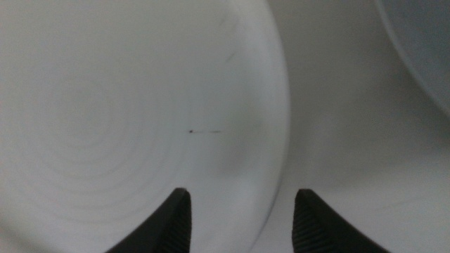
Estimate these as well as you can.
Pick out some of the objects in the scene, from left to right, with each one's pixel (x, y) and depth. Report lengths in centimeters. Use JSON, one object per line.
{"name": "white plate", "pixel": [108, 108], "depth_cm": 15.6}
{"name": "white plate", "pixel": [419, 30], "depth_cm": 12.6}

